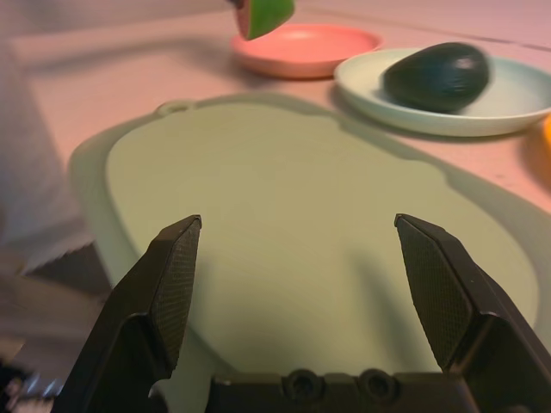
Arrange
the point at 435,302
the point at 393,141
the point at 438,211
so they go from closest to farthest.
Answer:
1. the point at 435,302
2. the point at 438,211
3. the point at 393,141

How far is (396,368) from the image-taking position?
0.133 m

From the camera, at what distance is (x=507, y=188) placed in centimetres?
22.1

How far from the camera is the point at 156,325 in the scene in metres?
0.080

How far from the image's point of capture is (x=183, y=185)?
9.19 inches

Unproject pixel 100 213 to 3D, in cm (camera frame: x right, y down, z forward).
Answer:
(-10.8, 0.5, 21.3)

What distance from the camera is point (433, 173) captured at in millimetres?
236

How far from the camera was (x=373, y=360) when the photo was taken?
13.6cm

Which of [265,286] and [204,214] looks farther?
[204,214]

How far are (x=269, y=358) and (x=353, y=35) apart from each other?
0.459 m

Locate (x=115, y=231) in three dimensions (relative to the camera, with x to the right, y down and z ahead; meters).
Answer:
(-0.092, 0.015, 0.200)

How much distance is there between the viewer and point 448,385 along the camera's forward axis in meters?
0.060

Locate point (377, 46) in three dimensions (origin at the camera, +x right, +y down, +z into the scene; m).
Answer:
(0.132, -0.198, 0.417)

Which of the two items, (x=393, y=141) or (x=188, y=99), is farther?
(x=188, y=99)

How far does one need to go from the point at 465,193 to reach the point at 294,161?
0.117 metres

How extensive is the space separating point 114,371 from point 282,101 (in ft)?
1.024

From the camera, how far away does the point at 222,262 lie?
0.581 feet

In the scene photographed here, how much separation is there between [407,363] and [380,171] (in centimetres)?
13.9

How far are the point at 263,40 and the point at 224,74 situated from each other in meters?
0.108

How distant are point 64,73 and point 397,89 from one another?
0.415m

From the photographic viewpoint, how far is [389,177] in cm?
23.4

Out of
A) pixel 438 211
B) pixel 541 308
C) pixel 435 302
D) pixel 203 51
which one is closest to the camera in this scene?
pixel 435 302

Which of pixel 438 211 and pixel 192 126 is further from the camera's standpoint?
pixel 192 126
